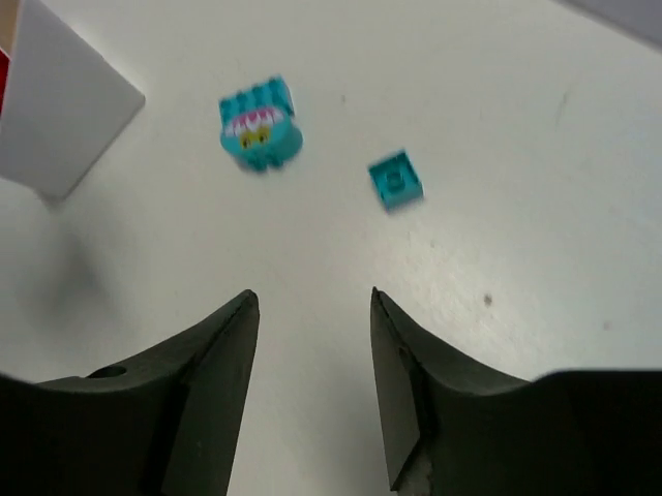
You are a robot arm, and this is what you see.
The range from the camera to the point at column 554, row 126 is 29.7 cm.
Along the camera's viewing axis, the point at column 362, row 58 is 36.0 cm out.
Between the point at column 266, row 237 and the point at column 113, row 27, the one more in the foreground is the point at column 266, row 237.
Between the point at column 472, row 342 and the point at column 336, row 261, the one lying at greater depth is the point at column 336, row 261.
